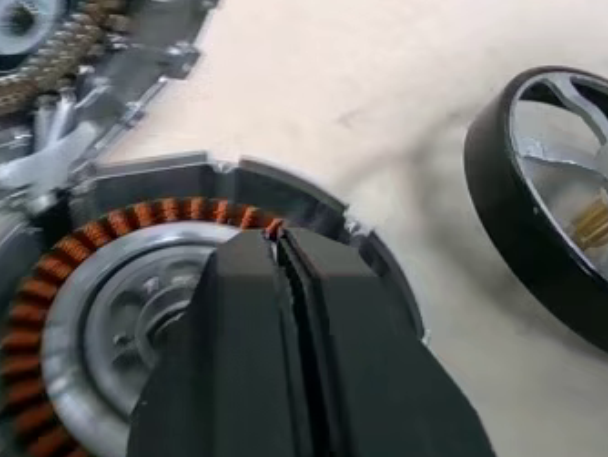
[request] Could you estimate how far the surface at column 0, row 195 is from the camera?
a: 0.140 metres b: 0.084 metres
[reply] a
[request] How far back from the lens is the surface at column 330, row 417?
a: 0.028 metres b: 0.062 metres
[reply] b
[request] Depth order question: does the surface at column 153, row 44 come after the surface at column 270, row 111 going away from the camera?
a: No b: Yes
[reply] a
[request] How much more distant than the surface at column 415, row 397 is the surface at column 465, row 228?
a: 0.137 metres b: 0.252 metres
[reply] a
